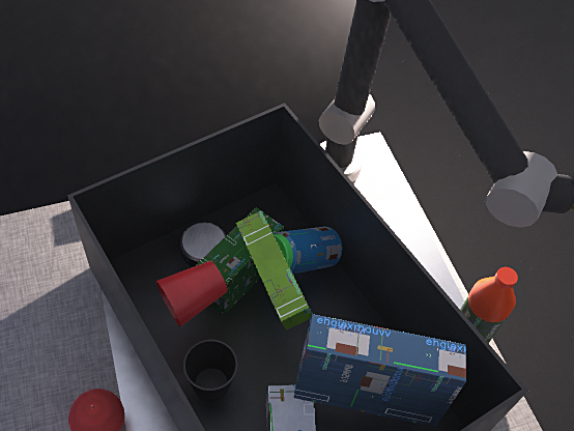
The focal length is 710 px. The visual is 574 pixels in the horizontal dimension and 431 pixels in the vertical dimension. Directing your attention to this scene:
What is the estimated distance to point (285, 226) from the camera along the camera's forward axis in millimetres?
1336

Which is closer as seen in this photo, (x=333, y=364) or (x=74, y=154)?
(x=333, y=364)

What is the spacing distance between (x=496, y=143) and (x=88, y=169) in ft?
3.20

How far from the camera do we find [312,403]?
106.2 cm

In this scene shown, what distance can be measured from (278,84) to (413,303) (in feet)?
2.27

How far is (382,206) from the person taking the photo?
4.533ft

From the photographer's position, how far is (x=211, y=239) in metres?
1.26

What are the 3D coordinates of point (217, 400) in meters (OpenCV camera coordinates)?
(-0.112, 0.297, 1.131)

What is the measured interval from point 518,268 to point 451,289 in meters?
1.05

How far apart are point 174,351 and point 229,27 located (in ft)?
2.16

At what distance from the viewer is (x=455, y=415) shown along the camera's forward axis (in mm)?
1150

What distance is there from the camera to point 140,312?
121.2 centimetres

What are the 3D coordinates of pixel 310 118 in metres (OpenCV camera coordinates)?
(0.057, -0.239, 1.740)

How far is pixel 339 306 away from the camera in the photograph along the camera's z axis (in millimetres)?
1247

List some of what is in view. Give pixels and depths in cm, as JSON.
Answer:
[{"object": "jar", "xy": [310, 248], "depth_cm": 116.9}, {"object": "bottle", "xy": [491, 302], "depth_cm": 108.4}]

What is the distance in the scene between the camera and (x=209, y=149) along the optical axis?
1.19 m
